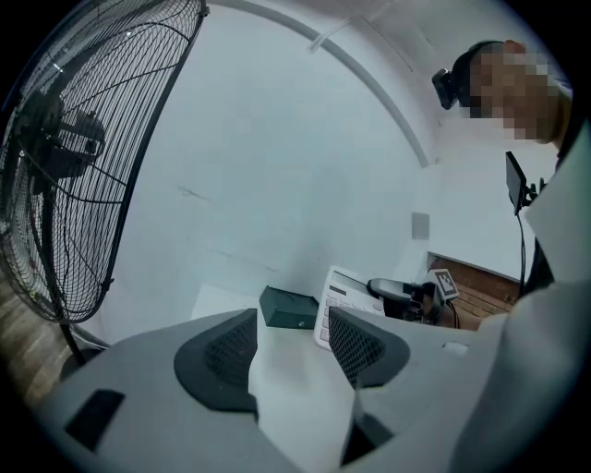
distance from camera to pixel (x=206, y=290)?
42.8 cm or so.
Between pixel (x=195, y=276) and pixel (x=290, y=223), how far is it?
Approximately 41.9 cm.
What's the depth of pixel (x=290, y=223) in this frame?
Somewhere near 55.4 cm.
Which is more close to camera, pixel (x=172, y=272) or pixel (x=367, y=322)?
Pixel (x=367, y=322) is closer to the camera.
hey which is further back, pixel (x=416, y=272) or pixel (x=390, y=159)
The farther one is pixel (x=416, y=272).
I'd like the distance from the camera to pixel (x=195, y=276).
About 44.1 cm.
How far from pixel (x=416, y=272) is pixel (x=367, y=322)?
They're about 127.2 cm apart.
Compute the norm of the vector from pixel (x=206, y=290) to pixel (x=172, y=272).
About 15.0 cm apart.
